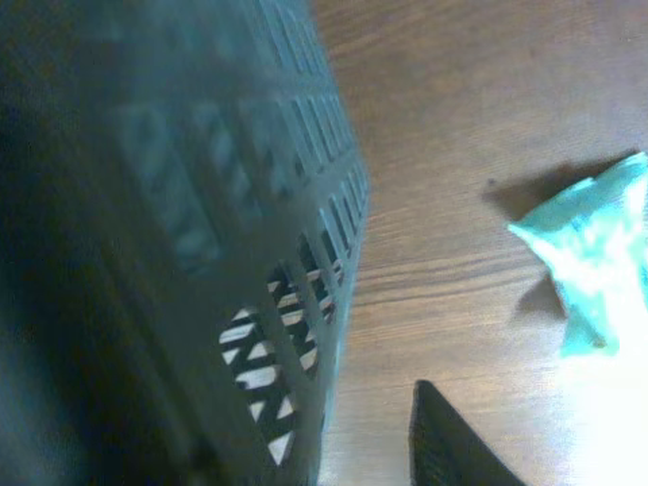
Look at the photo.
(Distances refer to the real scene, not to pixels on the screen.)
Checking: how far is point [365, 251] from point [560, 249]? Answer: About 12.7 centimetres apart.
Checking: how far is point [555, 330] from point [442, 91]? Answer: About 18.0 centimetres apart.
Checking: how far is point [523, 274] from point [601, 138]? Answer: About 9.7 centimetres apart.
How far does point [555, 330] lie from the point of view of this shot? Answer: It's about 29.9 centimetres away.
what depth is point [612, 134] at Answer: I'd say 24.9 centimetres.
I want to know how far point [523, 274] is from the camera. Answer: 29.2 centimetres from the camera.
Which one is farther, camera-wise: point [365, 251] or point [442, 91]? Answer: Point [365, 251] is further away.
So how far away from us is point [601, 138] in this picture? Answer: I'd say 25.2 centimetres.
